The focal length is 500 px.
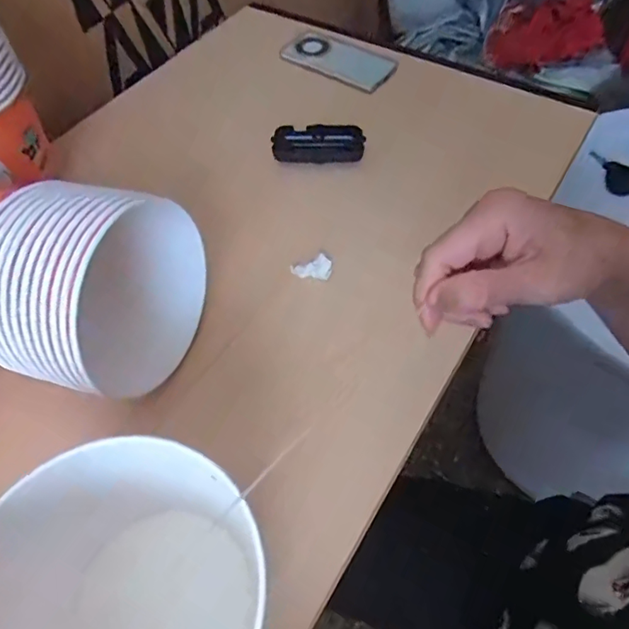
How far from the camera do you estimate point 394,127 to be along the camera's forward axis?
716mm

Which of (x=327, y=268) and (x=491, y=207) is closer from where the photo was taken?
(x=491, y=207)

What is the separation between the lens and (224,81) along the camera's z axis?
73.7 centimetres

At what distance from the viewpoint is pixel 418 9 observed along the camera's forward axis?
1.25 meters

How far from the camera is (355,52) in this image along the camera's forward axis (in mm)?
730

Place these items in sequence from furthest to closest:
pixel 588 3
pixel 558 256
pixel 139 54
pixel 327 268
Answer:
pixel 588 3 → pixel 139 54 → pixel 327 268 → pixel 558 256

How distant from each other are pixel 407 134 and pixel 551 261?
0.49 m

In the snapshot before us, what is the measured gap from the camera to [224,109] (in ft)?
2.46

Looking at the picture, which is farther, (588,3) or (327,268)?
(588,3)

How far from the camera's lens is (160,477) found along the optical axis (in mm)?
307

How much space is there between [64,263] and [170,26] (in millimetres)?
642

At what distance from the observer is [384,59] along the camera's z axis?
2.388 ft

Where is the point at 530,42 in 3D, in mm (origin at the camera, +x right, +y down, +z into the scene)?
(475, -597, 1101)

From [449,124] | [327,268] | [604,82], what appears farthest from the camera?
[604,82]

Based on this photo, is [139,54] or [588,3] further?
[588,3]

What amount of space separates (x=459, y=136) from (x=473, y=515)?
478 mm

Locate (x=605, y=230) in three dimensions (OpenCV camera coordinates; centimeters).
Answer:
(16.8, -4.8, 28.9)

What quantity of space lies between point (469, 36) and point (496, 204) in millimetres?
1096

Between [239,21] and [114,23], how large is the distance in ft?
0.59

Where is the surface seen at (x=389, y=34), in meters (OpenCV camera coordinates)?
(0.206, -0.765, 1.372)

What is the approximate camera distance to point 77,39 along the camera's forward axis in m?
0.70

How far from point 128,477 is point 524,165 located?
60.9 centimetres

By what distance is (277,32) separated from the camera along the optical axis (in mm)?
757
